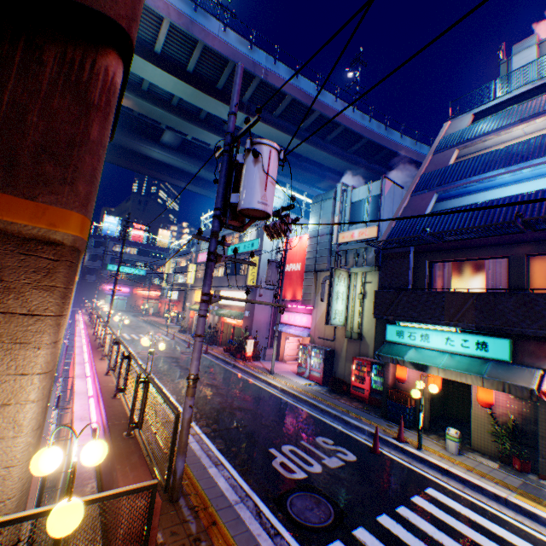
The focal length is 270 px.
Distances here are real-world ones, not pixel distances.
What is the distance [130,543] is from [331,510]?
424 centimetres

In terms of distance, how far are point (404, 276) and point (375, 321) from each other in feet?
15.2

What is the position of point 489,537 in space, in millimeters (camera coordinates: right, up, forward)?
(4614, -5651, 5824)

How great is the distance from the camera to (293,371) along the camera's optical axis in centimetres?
1892

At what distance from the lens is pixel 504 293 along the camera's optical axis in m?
8.37

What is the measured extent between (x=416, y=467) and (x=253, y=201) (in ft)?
30.5

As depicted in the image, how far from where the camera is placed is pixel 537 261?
30.2ft

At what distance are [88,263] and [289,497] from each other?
6680 centimetres

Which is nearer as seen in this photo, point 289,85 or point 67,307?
point 67,307

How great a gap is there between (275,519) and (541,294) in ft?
29.5

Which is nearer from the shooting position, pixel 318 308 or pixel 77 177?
pixel 77 177

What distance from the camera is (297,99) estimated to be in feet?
87.5

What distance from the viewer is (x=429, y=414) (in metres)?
11.2

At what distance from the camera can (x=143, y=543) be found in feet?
12.4

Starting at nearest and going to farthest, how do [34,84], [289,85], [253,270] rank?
1. [34,84]
2. [253,270]
3. [289,85]

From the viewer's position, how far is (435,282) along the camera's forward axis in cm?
1163

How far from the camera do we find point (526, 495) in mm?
7203

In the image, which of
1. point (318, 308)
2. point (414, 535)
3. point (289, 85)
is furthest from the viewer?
point (289, 85)

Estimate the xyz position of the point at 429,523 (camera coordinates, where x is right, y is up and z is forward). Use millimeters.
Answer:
(3468, -5546, 6047)

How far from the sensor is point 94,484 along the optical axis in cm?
538

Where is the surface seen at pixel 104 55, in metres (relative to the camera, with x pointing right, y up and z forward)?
(-2.63, 3.39, 4.27)

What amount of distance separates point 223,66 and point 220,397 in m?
26.8

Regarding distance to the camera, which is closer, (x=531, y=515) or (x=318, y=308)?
(x=531, y=515)
